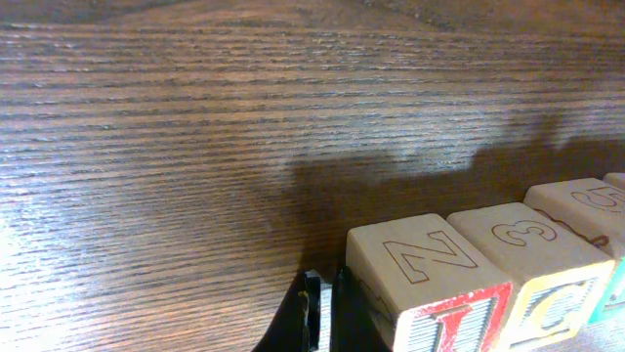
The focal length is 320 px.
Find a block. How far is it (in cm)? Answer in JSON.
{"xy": [437, 288], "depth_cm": 7.3}
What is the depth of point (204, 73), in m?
0.065
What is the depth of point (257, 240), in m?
0.086
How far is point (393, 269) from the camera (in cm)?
7.9
